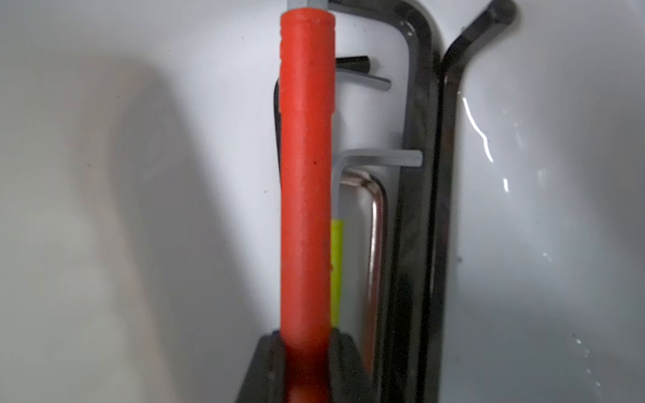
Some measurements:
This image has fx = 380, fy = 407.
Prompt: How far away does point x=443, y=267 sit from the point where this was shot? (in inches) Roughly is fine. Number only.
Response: 5

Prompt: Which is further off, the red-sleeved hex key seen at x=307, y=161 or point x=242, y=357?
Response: point x=242, y=357

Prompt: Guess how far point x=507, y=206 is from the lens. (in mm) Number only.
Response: 139

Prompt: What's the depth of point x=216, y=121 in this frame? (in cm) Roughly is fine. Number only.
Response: 13

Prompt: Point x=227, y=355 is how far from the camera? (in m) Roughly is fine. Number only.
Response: 0.13

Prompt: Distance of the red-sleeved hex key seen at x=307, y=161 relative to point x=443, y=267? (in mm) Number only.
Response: 78

